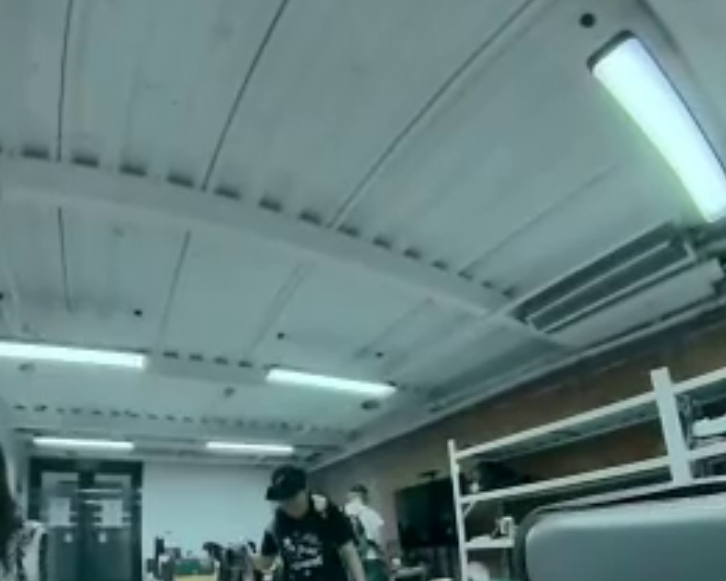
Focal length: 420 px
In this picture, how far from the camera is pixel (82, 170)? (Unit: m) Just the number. 2.00
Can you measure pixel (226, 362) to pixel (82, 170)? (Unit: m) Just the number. 2.41
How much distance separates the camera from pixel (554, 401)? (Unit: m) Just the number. 3.67
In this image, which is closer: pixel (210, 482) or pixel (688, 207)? pixel (688, 207)
